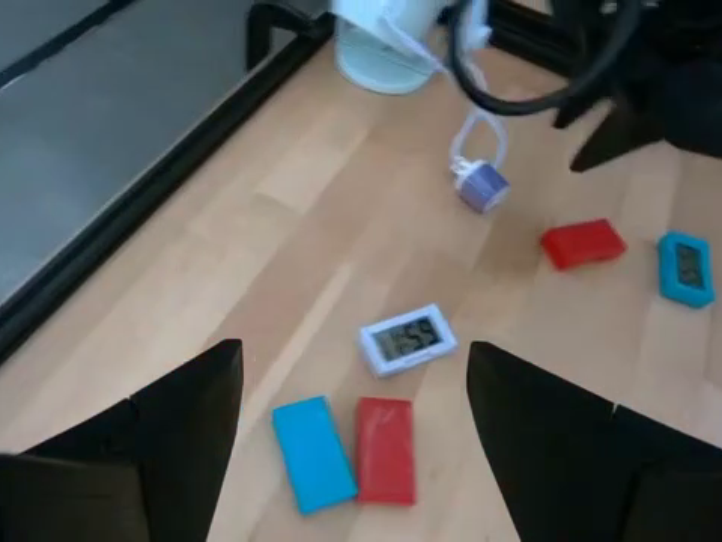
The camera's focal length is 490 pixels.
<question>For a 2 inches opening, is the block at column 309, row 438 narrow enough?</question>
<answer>Yes</answer>
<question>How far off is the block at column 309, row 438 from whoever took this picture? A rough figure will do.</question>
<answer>12 inches</answer>
